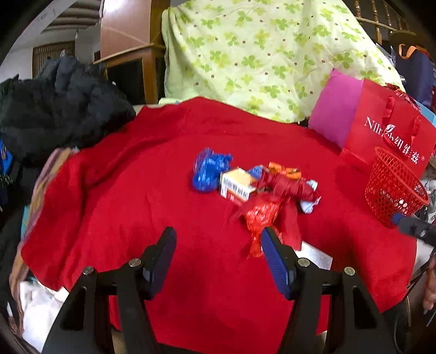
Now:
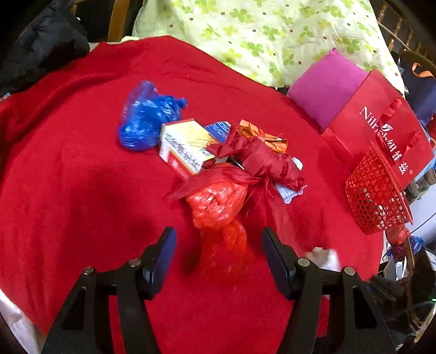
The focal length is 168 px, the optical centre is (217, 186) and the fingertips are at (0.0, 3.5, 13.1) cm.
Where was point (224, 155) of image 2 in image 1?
[261, 187]
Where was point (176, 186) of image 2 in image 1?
[234, 211]
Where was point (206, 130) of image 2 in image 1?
[248, 173]
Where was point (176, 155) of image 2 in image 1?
[231, 192]
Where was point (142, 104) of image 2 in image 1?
[207, 162]
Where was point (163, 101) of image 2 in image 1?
[218, 158]
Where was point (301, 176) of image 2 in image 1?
[315, 191]
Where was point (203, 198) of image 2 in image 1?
[252, 212]
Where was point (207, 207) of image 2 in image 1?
[255, 217]
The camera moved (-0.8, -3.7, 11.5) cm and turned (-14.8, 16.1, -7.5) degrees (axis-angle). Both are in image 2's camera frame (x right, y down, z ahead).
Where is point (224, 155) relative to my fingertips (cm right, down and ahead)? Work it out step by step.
Same point in image 1: (261, 187)
Lens distortion: small
With the camera's turn undone = (261, 187) rotated by (14.8, -16.1, 7.5) degrees = (216, 146)
Parallax in y = 146 − 155 = -9 px, too small to triangulate
Depth ≈ 17.5 cm
Right of the camera = (x − centre x) × depth / focal length = (224 − 217) × 17.5 / 168 = 0.7 cm
Down from the camera = (y − centre y) × depth / focal length = (155 − 186) × 17.5 / 168 = -3.2 cm
Offset = (right, down, depth) − fingertips = (0.7, -3.2, 17.5) − (0.0, 3.5, 13.1) = (0.7, -6.7, 4.4) cm
Between the fingers? no
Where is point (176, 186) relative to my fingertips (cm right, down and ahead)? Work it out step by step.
Same point in image 1: (234, 211)
Lens distortion: small
With the camera's turn undone = (234, 211) rotated by (14.8, -16.1, 7.5) degrees = (186, 166)
Parallax in y = 166 − 186 = -20 px
Pixels from centre = 166 − 186 = -20 px
Depth = (focal length × move down − pixels from centre × move ahead) / parallax = (168 × (-3.7) − (-20) × 11.5) / (-20) = (-621.6 − (-230)) / (-20) = -391.6 / (-20) = 19.6 cm
Right of the camera ≈ -5.0 cm
Down from the camera ≈ 0.0 cm
Offset = (right, down, depth) − fingertips = (-5.0, 0.0, 19.6) − (0.0, 3.5, 13.1) = (-5.0, -3.5, 6.5) cm
Between the fingers? no
